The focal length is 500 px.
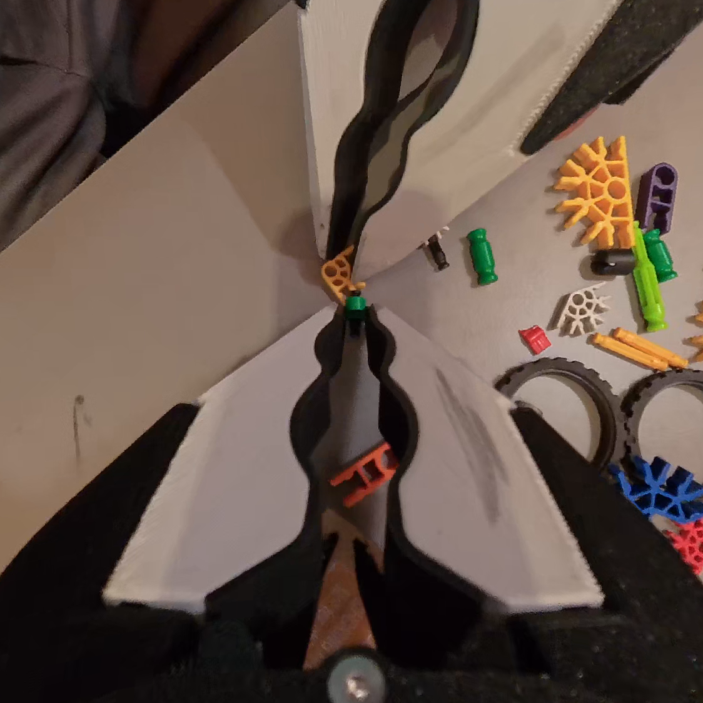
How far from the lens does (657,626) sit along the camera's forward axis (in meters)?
0.059

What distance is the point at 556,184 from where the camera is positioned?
16.7 centimetres

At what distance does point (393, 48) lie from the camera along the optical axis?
12.2 cm

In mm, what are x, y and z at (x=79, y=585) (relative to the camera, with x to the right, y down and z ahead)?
(-35, 30, 64)

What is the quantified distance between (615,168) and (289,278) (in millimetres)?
115

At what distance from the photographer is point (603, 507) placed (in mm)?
75

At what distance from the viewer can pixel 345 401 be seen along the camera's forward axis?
0.158m

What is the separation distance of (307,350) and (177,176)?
0.286 feet

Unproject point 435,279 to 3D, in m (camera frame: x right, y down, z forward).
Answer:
(0.028, -0.023, 0.165)

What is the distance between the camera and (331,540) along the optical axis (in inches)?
5.91

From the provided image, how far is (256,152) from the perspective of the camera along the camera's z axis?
16.6 centimetres

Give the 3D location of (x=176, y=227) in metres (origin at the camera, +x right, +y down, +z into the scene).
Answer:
(-0.055, -0.038, 0.161)

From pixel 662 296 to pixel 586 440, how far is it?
0.056 metres

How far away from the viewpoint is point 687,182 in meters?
0.175

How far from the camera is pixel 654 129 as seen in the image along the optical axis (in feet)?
0.579
